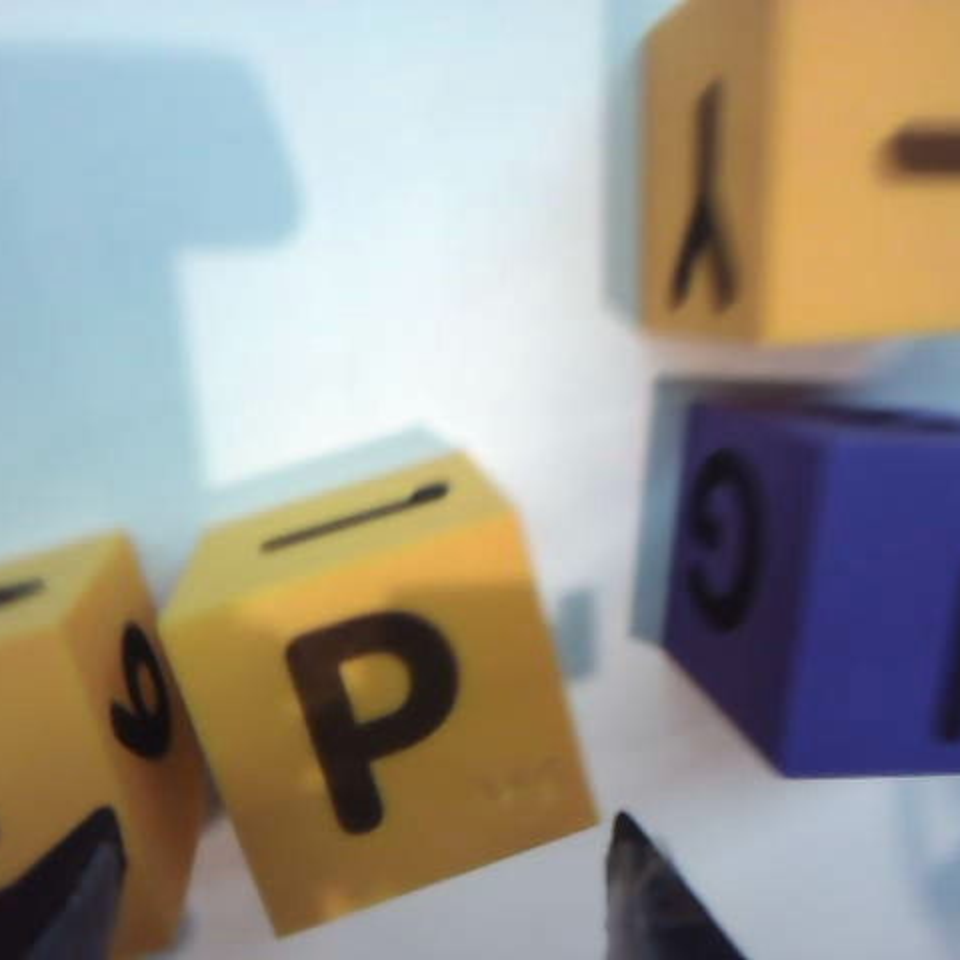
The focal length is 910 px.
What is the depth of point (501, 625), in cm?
12.6
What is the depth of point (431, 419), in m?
0.167
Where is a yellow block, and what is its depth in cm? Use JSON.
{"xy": [357, 639], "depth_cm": 12.3}
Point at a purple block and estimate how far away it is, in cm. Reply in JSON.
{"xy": [871, 579], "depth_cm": 13.1}
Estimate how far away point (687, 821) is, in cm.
19.4
